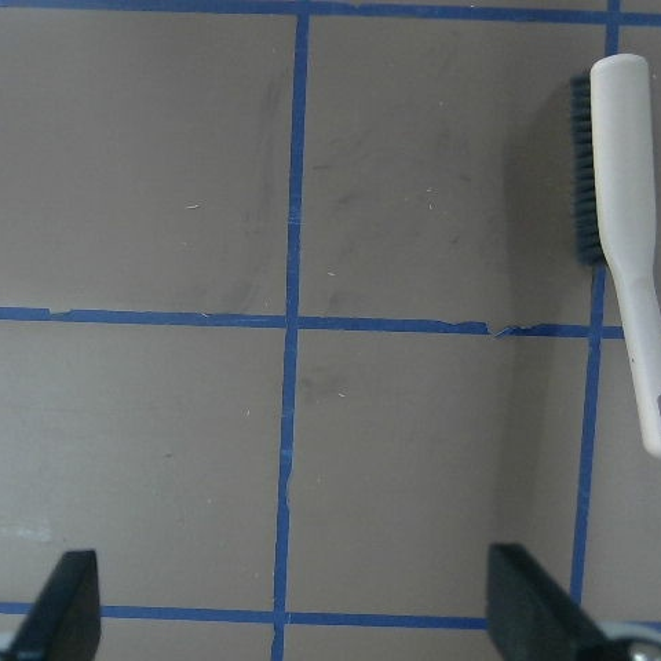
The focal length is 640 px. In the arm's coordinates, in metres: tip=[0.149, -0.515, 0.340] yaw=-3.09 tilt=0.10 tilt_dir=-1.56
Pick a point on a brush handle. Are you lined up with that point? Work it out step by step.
Brush handle: at (620, 76)
Where the gripper would land: (260, 405)
Offset right in the picture ≈ 0.248 m
Offset up in the picture ≈ 0.227 m
Picture right, in the arm's axes = (cos(yaw), sin(yaw)) = (cos(-3.09), sin(-3.09)) = (-0.999, -0.052)
Picture up, in the arm's axes = (-sin(yaw), cos(yaw)) = (0.052, -0.999)
Move = offset right × picture right + offset up × picture up = 0.248 × (-0.999, -0.052) + 0.227 × (0.052, -0.999) = (-0.236, -0.240) m
New position = tip + move = (0.149, -0.515) + (-0.236, -0.240) = (-0.087, -0.755) m
Distance to move = √((-0.236)² + (-0.240)²) = 0.337 m
Lined up (within 0.02 m)? 0.337 ≥ 0.02, so no
